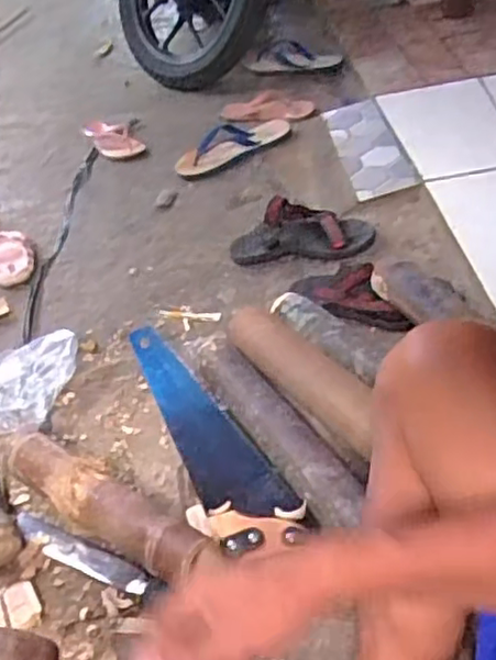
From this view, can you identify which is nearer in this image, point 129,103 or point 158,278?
point 158,278

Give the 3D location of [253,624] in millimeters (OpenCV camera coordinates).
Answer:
(3, 181, 432)

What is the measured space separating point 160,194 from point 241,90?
436mm

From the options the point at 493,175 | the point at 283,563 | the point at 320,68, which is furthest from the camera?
the point at 320,68

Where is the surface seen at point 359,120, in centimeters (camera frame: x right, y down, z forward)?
(23.8, -45.2, 152.2)

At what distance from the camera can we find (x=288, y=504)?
821mm

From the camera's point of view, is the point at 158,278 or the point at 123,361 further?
the point at 158,278

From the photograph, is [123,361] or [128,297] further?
[128,297]

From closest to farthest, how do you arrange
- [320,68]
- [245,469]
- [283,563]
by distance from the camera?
[283,563], [245,469], [320,68]

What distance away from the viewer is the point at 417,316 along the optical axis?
100.8 cm

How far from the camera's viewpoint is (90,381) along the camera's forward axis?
1.111 m

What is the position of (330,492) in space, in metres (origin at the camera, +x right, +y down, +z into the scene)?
(0.091, 0.181, 0.786)

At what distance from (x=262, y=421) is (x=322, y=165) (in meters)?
0.732

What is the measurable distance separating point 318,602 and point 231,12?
1.742 metres

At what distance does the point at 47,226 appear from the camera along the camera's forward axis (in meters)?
1.427

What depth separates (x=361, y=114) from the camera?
1531 mm

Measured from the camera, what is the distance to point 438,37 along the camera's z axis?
1668 mm

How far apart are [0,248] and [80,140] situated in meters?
0.420

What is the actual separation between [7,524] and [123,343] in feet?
1.227

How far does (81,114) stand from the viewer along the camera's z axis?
1.779 meters

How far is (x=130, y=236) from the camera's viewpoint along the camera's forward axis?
4.452 feet

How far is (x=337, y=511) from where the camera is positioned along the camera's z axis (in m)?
0.772

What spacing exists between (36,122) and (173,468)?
1.158 m
